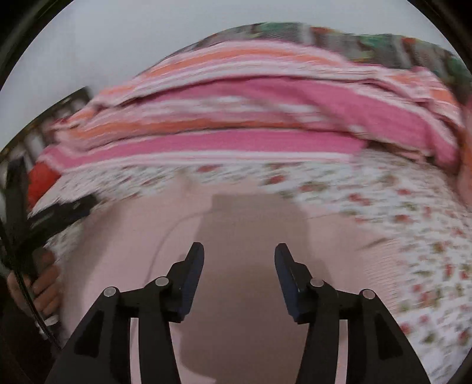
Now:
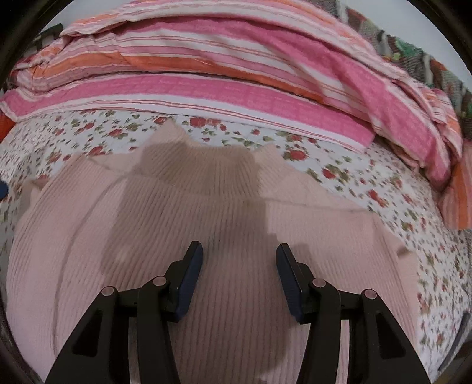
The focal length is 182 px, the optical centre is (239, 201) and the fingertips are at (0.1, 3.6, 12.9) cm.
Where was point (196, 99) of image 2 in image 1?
[202, 151]
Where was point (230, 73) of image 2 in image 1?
[225, 125]
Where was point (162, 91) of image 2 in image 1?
[179, 149]
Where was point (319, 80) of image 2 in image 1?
[290, 111]
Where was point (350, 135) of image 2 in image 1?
[333, 149]
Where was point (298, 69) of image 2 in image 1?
[271, 107]
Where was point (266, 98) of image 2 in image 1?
[251, 139]
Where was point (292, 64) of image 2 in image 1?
[265, 105]
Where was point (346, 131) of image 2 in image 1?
[328, 147]
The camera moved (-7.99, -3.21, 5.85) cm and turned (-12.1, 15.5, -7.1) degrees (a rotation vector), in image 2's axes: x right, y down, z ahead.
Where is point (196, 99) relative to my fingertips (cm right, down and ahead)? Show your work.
In image 1: (202, 151)
Lens distortion: too large to triangulate
Depth by eye ≈ 22.9 cm
Right of the camera ≈ -6.3 cm
Down from the camera ≈ -14.8 cm
From the fingertips = (right, down, depth) - fingertips = (-6.3, -14.8, 22.9) - (0.1, 3.6, 12.9) = (-6.4, -18.4, 10.0) cm
Would closing now pinch that exact spot? no
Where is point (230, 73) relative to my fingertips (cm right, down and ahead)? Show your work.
In image 1: (225, 125)
Lens distortion: large, but it mostly cancels out here
Corrected for the turn = (225, 125) rotated by (12.1, -15.5, 7.1) degrees = (182, 63)
Disparity in x = 182 - 230 = -48 px
Pixels from centre = 182 - 239 = -57 px
Depth = (focal length · move right - pixels from centre · move ahead) / disparity = (182 · (-7.99) - (-57) · 5.85) / (-48) = (-1454.18 - (-333.45)) / (-48) = -1120.73 / (-48) = 23.3 cm
Right of the camera ≈ -1.5 cm
Down from the camera ≈ -20.0 cm
From the fingertips = (right, down, depth) - fingertips = (-1.5, -20.0, 23.3) - (0.1, 3.6, 12.9) = (-1.6, -23.6, 10.4) cm
Would closing now pinch that exact spot? no
